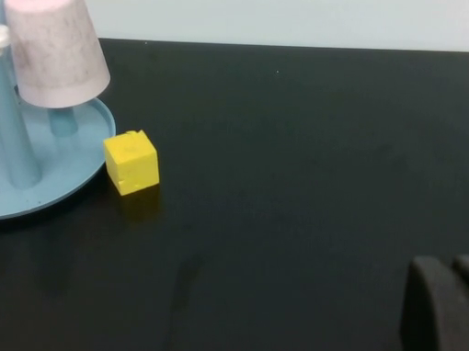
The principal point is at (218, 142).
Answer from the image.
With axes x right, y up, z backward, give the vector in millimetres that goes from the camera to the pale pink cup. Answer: (-106, 66, -365)
